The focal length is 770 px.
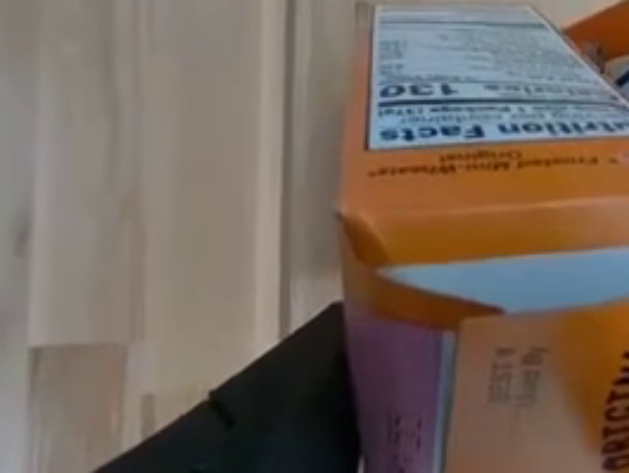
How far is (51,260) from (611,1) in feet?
0.78

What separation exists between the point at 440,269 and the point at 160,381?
28.5 centimetres

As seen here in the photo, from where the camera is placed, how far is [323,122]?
0.21 meters

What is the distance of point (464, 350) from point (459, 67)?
0.179 ft

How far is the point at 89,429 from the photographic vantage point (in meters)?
0.33

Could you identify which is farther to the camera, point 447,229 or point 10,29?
point 10,29

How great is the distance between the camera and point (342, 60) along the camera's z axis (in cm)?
20.9

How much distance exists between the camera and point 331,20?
20.8cm

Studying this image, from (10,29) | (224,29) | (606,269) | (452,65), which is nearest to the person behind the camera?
(606,269)

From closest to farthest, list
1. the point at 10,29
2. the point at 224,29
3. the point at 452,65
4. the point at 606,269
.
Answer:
the point at 606,269
the point at 452,65
the point at 10,29
the point at 224,29

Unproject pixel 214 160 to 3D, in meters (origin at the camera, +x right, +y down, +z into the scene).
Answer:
(-0.042, -0.034, 0.348)

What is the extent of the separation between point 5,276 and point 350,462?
0.873 feet

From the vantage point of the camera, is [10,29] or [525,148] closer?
[525,148]

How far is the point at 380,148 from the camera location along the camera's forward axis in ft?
0.29

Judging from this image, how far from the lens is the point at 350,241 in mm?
75

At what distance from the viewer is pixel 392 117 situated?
96 millimetres

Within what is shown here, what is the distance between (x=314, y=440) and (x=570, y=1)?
19.2cm

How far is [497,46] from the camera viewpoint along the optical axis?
0.406 ft

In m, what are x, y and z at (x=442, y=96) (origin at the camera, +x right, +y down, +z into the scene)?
(0.018, -0.019, 0.102)

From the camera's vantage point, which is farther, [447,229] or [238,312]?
[238,312]

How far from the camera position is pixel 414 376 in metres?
0.08

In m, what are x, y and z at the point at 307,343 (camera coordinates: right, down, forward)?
(0.000, 0.012, 0.092)
